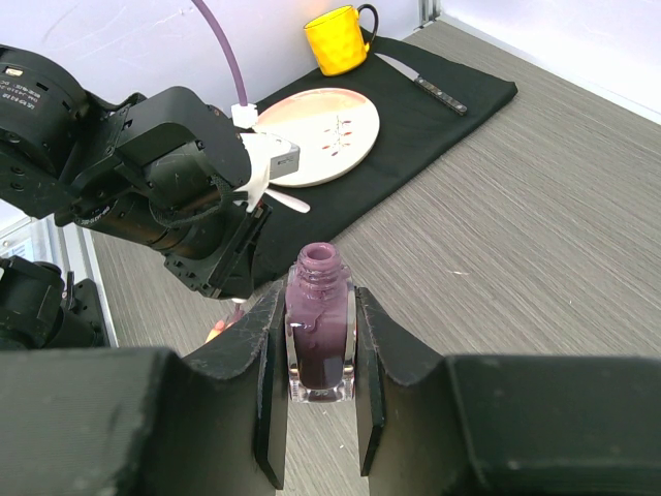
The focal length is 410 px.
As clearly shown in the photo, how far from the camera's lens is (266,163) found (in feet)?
1.111

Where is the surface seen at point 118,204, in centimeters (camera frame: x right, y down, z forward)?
(-13.6, -2.8, 25.7)

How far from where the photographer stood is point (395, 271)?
460mm

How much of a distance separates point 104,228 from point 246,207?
11.3cm

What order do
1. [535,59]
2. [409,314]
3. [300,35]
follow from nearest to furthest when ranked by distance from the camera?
[409,314]
[535,59]
[300,35]

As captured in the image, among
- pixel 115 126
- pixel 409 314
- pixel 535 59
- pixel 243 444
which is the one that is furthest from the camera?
pixel 535 59

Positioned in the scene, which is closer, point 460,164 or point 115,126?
point 115,126

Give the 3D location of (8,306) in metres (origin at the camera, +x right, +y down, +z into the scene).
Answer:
(-0.302, 0.055, 0.374)

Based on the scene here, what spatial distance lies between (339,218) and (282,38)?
373mm

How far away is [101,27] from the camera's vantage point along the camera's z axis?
54.5 cm

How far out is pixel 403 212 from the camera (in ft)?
1.650

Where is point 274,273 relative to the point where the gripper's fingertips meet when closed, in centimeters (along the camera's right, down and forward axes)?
(-6.5, 1.2, 32.6)

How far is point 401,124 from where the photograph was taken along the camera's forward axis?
0.579 meters

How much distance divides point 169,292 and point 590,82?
0.637 m

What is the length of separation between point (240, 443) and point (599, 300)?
43.0 cm

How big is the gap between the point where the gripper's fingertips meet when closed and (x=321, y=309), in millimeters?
34

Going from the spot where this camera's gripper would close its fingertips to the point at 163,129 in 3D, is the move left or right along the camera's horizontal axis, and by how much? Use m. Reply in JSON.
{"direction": "left", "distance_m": 0.092}

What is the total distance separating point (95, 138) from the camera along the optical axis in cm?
24.9

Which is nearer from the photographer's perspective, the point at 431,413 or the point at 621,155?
the point at 431,413

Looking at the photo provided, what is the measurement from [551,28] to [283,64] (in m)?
0.426

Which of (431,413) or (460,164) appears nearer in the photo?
(431,413)

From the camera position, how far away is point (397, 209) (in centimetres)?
50.7

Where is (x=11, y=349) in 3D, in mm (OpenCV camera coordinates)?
(-302, 96, 377)

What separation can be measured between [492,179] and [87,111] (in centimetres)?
43.2

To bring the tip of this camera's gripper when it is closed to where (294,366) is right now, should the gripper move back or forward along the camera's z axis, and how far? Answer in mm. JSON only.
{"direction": "back", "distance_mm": 27}

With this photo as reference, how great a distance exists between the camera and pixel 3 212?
25.20 inches

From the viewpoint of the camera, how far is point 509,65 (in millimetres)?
615
